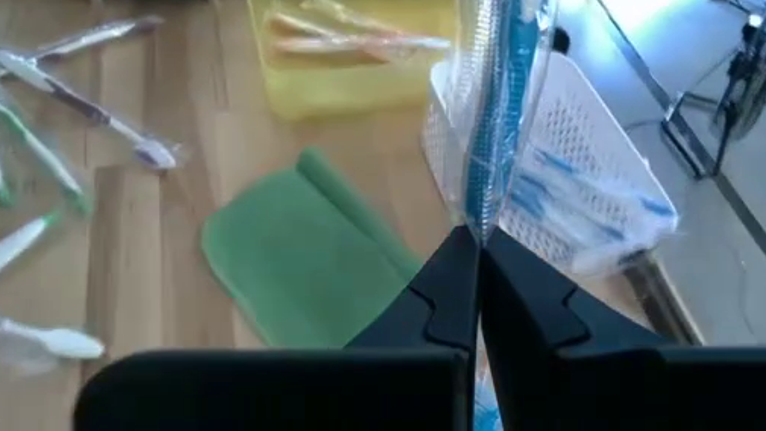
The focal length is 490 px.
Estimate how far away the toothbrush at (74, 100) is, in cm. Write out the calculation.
True size ≈ 17.0 cm
Edge pixels: (1, 50), (173, 167)
Size in pixels = √((173 − 1)² + (167 − 50)²) = 208 px
Distance = focal length × true size / size in pixels = 490 × 17.0 / 208 = 40.0 cm
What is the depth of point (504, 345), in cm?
7.9
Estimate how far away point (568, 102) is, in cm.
45.6
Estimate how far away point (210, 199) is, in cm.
37.5
